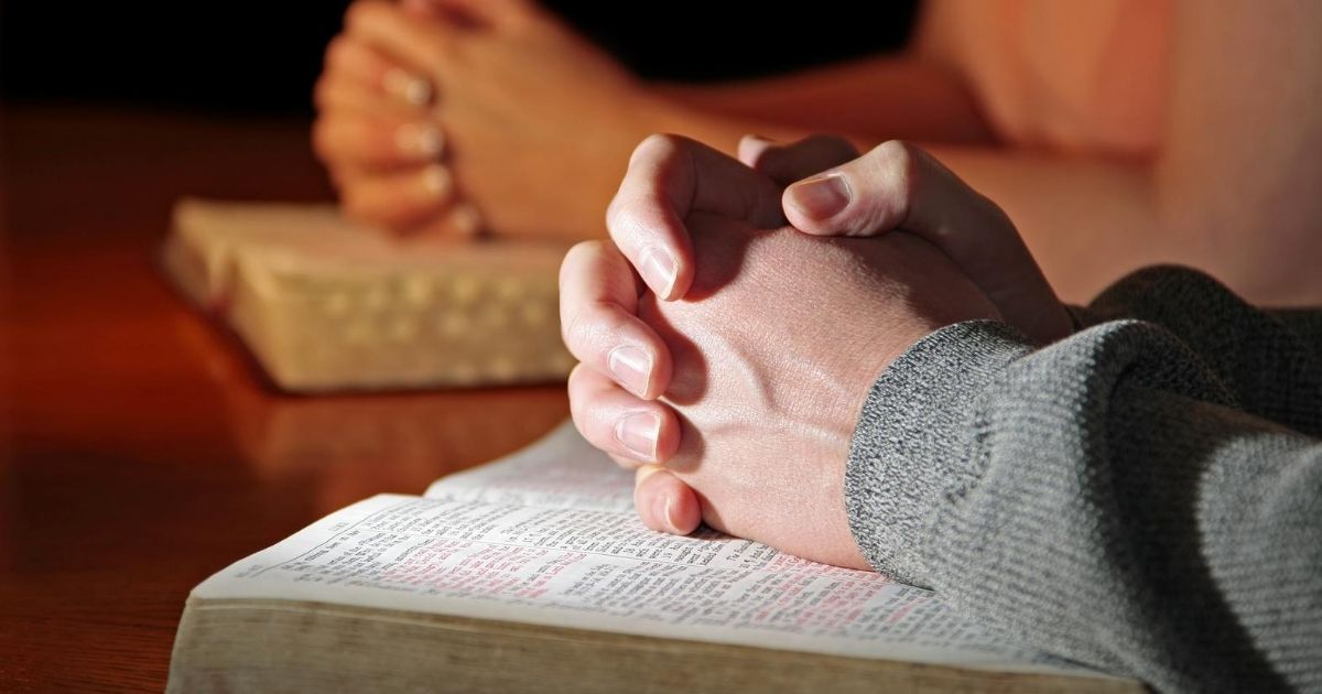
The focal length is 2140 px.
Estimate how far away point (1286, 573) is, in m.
0.44
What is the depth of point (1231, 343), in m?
0.59
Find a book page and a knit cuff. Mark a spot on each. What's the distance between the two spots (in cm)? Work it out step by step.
Book page: at (609, 581), depth ≈ 49.1 cm
Knit cuff: at (919, 441), depth ≈ 49.0 cm
Offset across the image ≈ 7.8 cm
Depth offset = 49.1 − 49.0 = 0.1 cm
Distance = √(offset across the image² + depth offset²) = √(7.8² + 0.1²) = 7.8 cm
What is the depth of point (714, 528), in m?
0.55
